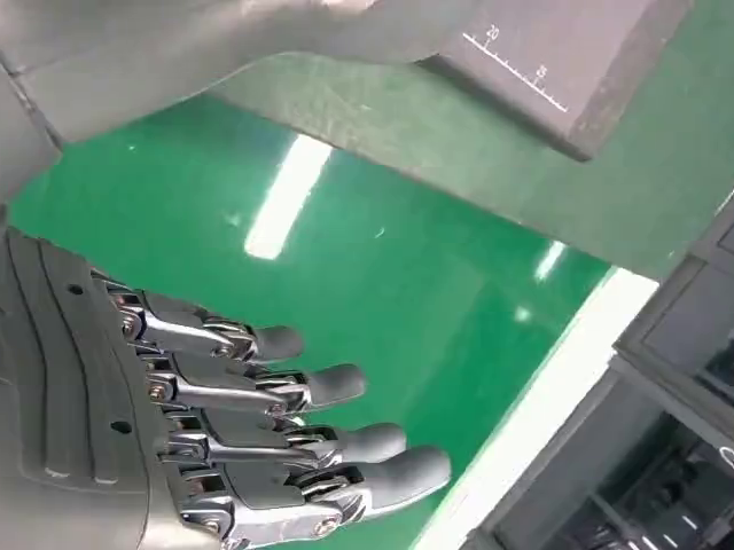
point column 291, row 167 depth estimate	13 inches.
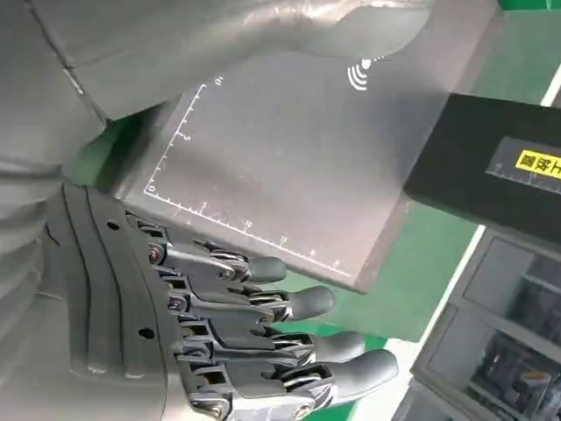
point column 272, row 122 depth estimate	13 inches.
